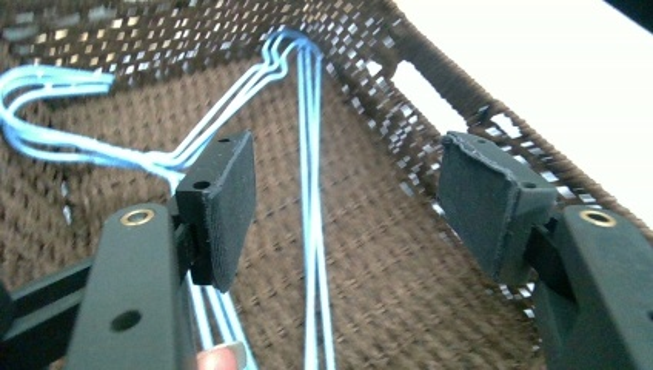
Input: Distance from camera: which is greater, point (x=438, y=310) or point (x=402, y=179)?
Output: point (x=402, y=179)
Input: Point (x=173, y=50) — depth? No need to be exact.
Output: 312 mm
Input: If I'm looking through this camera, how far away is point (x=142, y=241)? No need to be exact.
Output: 67 mm
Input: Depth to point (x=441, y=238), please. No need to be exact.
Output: 270 mm
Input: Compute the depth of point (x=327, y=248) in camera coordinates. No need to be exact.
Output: 250 mm
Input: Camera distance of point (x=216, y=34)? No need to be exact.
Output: 323 mm
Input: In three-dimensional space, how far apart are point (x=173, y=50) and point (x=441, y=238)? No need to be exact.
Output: 294 mm
